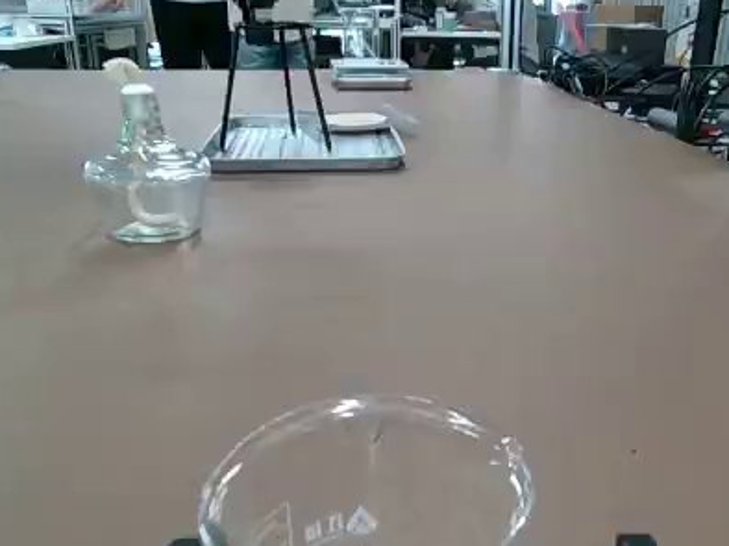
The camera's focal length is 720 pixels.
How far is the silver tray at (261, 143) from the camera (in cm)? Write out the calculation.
Physical size ≈ 20.0 cm
Opposite edges: (206, 143), (400, 139)
Size in the image = √((400 − 206)² + (143 − 139)²) = 194 px
Distance from the camera = focal length × physical size / size in the image = 720 × 20.0 / 194 = 74.2 cm
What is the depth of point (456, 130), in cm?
90.9
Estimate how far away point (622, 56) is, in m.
1.453
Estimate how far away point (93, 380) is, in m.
0.303
